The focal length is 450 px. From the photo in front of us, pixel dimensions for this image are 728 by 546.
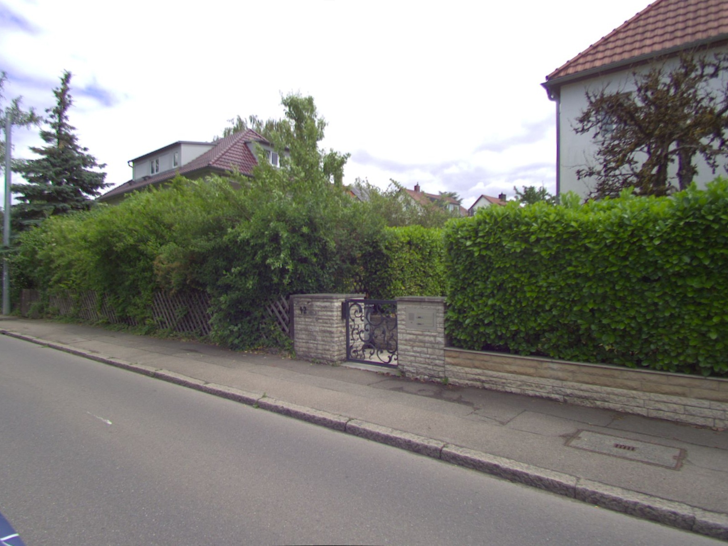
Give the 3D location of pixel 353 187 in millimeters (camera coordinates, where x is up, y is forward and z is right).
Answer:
(1682, 9195, -218)

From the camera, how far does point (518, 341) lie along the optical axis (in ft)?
18.6

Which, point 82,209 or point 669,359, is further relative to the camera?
point 82,209

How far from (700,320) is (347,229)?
21.1 feet

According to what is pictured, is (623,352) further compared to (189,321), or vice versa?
(189,321)

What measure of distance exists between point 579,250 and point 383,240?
4.00m

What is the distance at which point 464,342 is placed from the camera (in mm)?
6111

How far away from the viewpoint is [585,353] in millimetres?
5275

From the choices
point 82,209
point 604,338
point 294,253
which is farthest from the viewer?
point 82,209

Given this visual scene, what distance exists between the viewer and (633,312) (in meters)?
4.78

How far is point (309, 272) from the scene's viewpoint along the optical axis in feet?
27.7

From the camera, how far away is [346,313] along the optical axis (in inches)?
295

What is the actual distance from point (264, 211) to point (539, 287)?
4.73 metres

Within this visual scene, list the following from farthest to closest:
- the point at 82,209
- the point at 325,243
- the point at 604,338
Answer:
the point at 82,209 > the point at 325,243 > the point at 604,338

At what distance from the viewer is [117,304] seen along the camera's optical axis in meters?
12.8

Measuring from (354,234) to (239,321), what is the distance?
9.74ft

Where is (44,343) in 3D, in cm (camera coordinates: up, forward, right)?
(-171, 1075, -794)

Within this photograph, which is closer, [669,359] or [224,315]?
[669,359]

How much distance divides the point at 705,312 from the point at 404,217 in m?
13.7

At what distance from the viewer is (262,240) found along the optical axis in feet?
26.3

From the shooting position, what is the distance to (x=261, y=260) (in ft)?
26.7

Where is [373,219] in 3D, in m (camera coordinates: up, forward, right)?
(0.92, 8.08, 0.16)

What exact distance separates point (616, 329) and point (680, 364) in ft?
2.01
